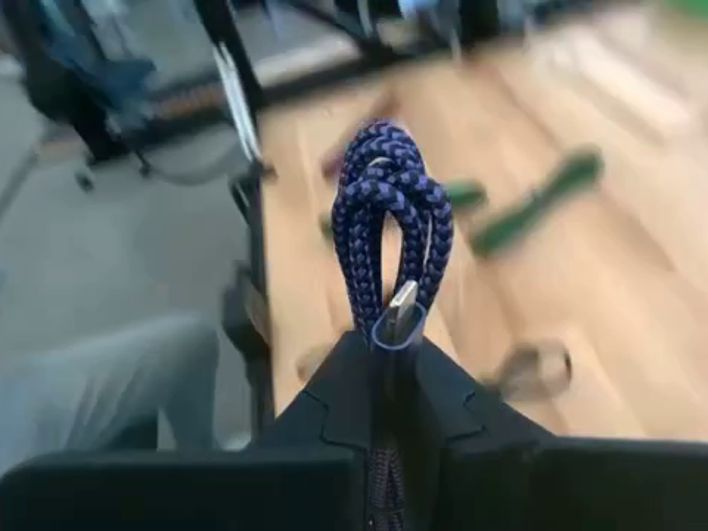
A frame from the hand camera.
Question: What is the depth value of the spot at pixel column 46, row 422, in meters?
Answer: approx. 0.685 meters

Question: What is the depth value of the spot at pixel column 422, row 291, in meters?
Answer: approx. 0.092 meters

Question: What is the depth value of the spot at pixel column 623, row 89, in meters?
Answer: approx. 0.564 meters

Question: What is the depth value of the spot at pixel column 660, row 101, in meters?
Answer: approx. 0.533 meters

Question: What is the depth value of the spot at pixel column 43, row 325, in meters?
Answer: approx. 1.851 meters

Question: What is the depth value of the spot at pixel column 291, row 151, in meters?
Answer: approx. 0.646 meters

